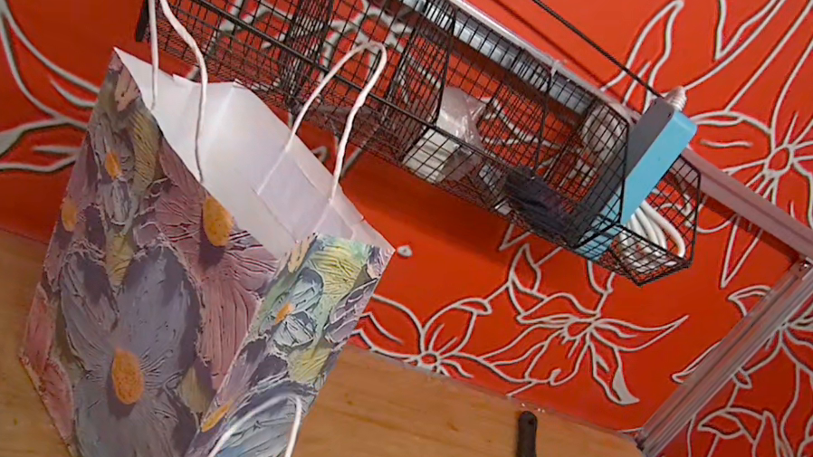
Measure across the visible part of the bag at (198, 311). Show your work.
Physical span ≈ 22.7 cm
Edge pixels: (54, 230), (322, 381)
Span in the image = √((322 - 54)² + (381 - 230)²) = 308 px
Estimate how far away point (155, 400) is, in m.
0.396
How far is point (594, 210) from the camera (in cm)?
62.5
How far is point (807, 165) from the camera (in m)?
0.817
